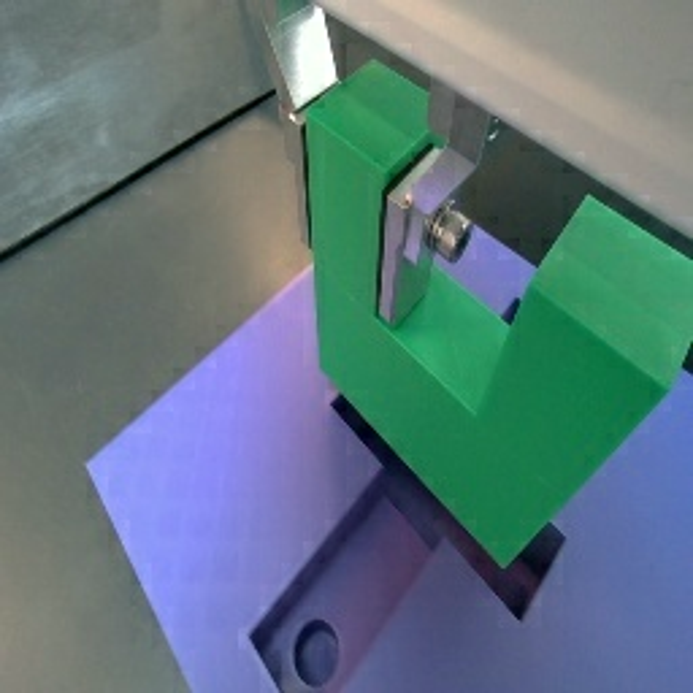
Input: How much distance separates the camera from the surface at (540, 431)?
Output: About 11.4 centimetres.
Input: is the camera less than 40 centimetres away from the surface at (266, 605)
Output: yes
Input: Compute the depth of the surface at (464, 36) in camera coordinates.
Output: 7.0 centimetres, roughly.
